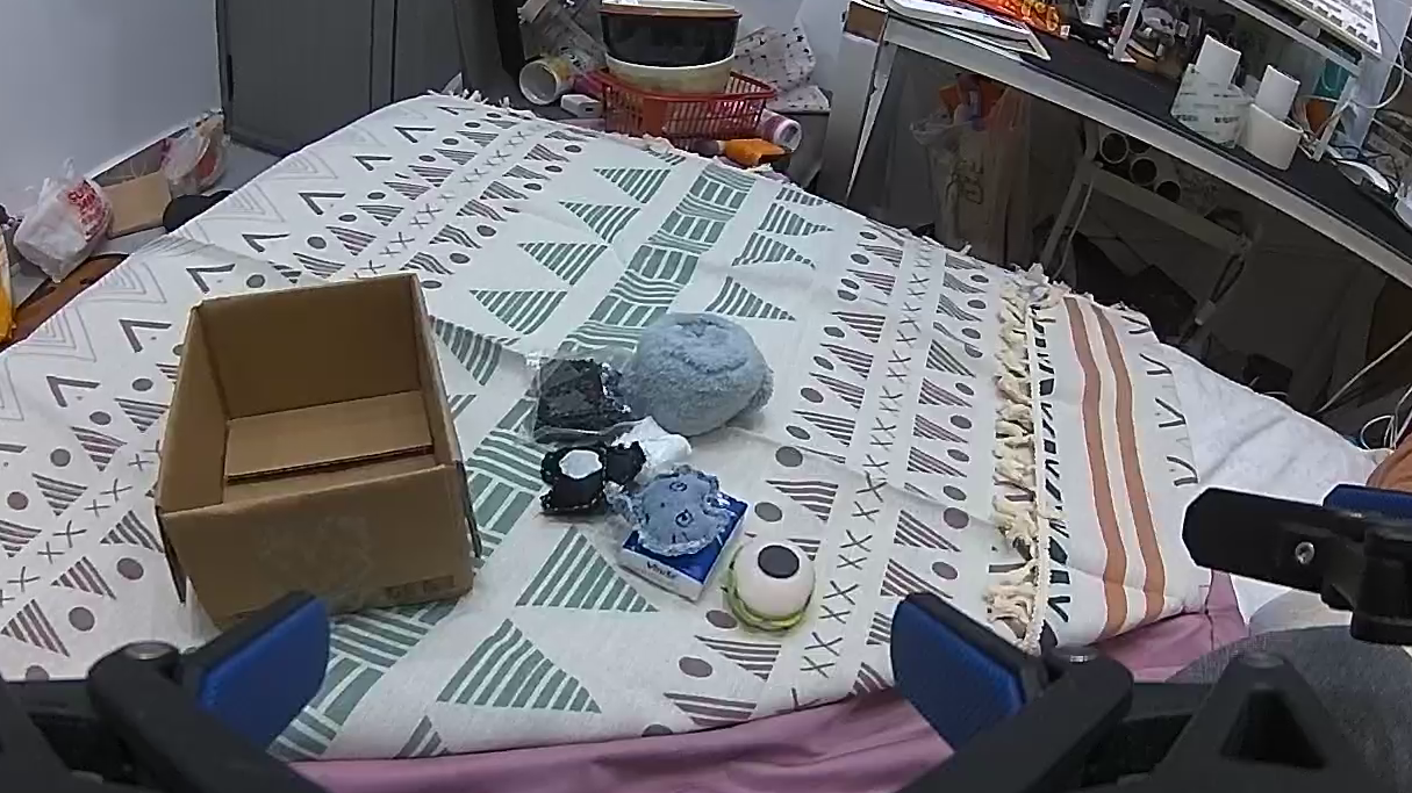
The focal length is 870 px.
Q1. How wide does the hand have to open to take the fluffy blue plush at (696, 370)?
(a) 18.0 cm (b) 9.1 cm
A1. (b) 9.1 cm

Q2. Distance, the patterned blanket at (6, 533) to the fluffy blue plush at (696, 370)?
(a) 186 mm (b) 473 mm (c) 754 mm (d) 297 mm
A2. (b) 473 mm

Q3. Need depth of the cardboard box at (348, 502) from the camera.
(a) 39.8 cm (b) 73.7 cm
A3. (a) 39.8 cm

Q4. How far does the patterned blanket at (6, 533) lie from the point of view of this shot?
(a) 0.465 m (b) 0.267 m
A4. (a) 0.465 m

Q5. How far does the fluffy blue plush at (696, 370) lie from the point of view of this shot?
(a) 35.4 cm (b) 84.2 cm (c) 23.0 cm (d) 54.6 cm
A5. (d) 54.6 cm

